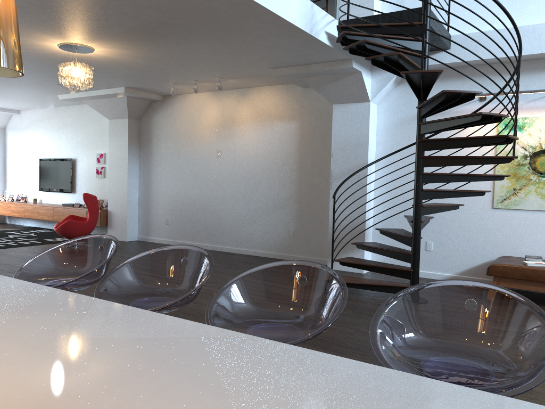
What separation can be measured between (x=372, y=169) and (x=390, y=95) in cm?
114

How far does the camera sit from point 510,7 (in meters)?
6.19

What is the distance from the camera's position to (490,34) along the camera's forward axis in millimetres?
6048

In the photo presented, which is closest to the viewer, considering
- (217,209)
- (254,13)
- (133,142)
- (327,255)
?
(254,13)

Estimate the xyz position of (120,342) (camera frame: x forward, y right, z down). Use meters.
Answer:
(1.36, -0.44, 0.40)

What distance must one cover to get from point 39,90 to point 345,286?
939 cm

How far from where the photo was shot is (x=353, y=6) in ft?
23.1

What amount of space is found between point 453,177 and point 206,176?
4.92 metres

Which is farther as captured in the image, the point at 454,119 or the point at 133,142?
the point at 133,142

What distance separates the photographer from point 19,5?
183 inches

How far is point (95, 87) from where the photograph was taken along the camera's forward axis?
28.9 feet

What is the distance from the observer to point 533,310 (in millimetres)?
1440

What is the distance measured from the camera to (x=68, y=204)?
35.7 ft

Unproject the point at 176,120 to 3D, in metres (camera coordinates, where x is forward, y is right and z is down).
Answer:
(9.39, -1.91, -1.67)

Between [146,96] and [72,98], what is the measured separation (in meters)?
1.65

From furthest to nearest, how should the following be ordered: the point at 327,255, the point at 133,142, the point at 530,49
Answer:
the point at 133,142 > the point at 327,255 > the point at 530,49

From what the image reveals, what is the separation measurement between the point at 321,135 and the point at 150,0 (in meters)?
3.90

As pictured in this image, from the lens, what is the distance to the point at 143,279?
7.42ft

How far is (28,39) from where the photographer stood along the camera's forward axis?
5807 mm

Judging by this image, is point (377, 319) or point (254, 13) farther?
point (254, 13)

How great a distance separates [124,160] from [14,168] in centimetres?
466

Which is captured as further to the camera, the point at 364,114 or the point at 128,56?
the point at 364,114

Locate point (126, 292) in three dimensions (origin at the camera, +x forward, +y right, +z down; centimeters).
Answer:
(218, -67, 41)
